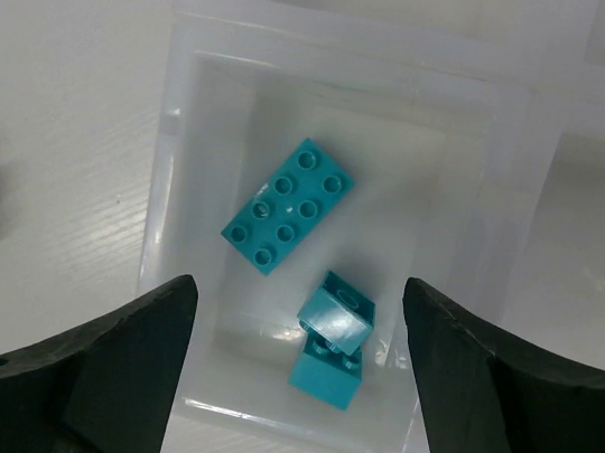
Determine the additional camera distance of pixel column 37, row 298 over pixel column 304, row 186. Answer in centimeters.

about 5.2 centimetres

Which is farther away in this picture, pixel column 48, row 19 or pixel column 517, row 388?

pixel column 48, row 19

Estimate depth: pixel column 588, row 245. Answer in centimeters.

about 21.0 centimetres

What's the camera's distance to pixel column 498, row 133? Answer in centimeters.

about 13.7 centimetres

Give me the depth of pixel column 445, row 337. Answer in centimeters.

about 10.1 centimetres

